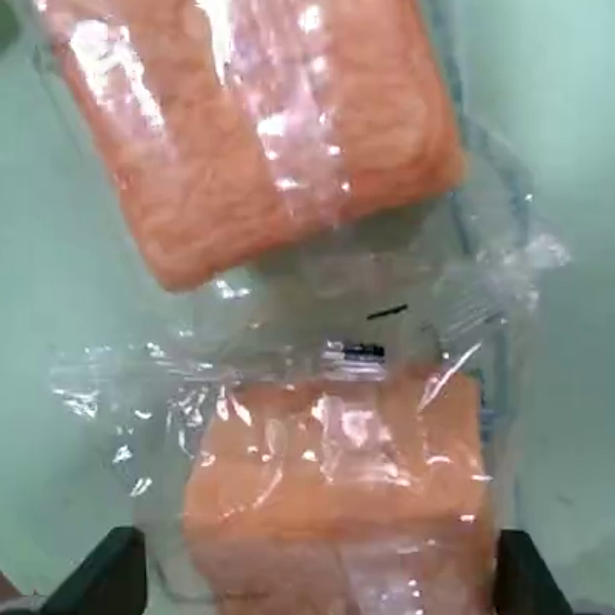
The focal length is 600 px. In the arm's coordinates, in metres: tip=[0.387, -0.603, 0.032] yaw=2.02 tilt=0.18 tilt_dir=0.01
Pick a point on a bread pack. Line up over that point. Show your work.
Bread pack: at (340, 537)
Spot straight below the gripper: (324, 538)
Error right in the picture ≈ 0.007 m
Error up in the picture ≈ 0.020 m
Picture right, in the arm's axes = (cos(yaw), sin(yaw)) = (cos(2.02), sin(2.02)) = (-0.434, 0.901)
Picture up, in the arm's axes = (-sin(yaw), cos(yaw)) = (-0.901, -0.434)
Move = error right × picture right + error up × picture up = 0.007 × (-0.434, 0.901) + 0.020 × (-0.901, -0.434) = (-0.021, -0.002) m
Target = tip + move = (0.387, -0.603) + (-0.021, -0.002) = (0.366, -0.605) m
Length of the move = √((-0.021)² + (-0.002)²) = 0.021 m
Already lined up (within 0.02 m)? 0.021 ≥ 0.02, so no
